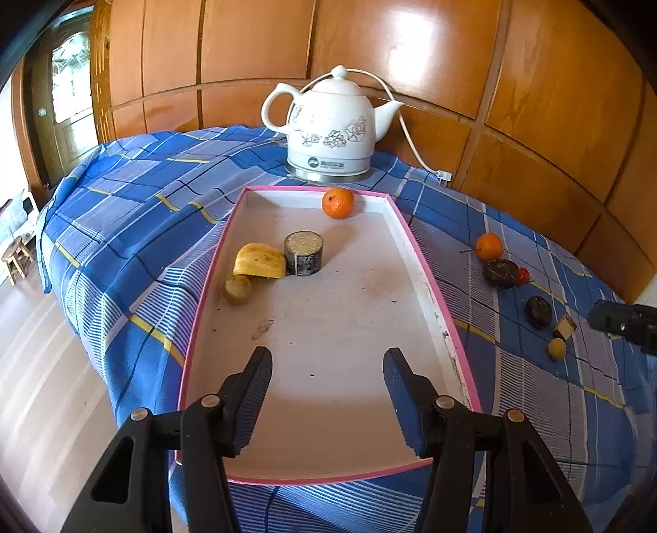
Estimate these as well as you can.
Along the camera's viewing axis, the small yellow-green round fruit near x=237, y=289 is 18.7 centimetres out.
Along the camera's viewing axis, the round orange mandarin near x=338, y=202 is 27.6 centimetres out.
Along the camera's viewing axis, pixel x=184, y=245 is 24.5 centimetres out.
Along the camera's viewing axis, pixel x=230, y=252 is 22.7 centimetres out.
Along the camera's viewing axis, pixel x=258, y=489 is 12.3 centimetres out.
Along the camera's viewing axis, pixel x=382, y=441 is 13.9 centimetres out.
